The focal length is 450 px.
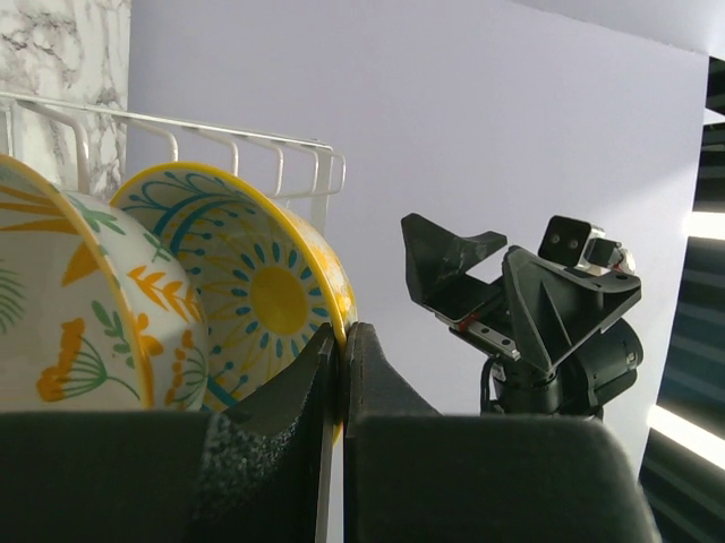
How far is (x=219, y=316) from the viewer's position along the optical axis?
0.20m

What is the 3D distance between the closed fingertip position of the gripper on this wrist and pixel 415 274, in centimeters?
21.0

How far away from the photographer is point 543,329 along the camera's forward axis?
0.898 ft

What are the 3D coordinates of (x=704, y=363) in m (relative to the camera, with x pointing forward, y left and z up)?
(1.871, -1.438, -0.368)

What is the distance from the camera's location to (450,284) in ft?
1.22

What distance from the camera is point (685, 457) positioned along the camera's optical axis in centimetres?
188.8

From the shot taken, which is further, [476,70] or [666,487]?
[666,487]

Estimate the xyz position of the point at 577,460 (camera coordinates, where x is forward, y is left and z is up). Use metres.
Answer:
(0.032, -0.015, -0.013)

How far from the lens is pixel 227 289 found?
195 millimetres

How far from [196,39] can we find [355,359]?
625 millimetres

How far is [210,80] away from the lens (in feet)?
1.96

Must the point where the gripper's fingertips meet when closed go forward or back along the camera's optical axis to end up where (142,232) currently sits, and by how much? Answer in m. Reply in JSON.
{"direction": "back", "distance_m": 0.022}

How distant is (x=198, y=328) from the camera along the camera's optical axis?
13.1 centimetres

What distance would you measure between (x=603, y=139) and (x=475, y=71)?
0.26 meters

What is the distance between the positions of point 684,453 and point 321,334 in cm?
235.8

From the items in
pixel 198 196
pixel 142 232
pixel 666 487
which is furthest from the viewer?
pixel 666 487

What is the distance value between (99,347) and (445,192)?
0.60 m

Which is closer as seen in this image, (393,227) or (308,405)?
(308,405)

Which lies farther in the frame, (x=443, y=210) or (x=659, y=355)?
(x=659, y=355)

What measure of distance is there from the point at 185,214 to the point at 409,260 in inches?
8.14

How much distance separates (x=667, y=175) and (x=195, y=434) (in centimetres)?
96.0

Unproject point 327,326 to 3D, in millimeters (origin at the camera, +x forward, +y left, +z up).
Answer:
(138, 12, -15)

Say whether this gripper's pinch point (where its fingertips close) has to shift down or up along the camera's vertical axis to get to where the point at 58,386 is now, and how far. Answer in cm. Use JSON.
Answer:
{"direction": "down", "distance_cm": 2.4}

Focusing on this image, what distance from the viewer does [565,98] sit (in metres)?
0.72

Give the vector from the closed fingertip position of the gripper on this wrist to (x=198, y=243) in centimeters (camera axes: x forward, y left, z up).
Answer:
(3.5, 6.3, 3.2)

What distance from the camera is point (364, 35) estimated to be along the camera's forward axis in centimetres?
63.8

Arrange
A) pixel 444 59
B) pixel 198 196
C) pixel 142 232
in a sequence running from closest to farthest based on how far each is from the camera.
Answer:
pixel 142 232 → pixel 198 196 → pixel 444 59
